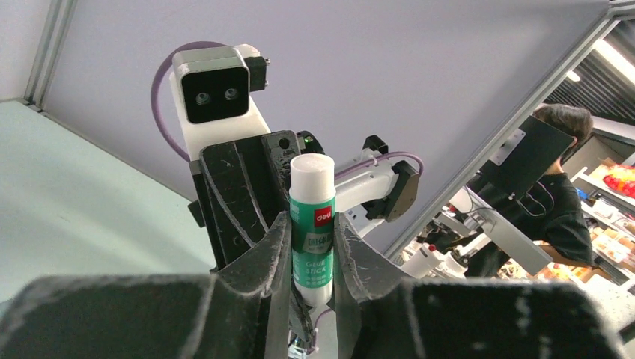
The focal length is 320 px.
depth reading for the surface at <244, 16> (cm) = 73.9
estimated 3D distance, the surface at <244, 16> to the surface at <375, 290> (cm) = 82.1
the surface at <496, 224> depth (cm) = 100.5
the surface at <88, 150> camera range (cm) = 77.5
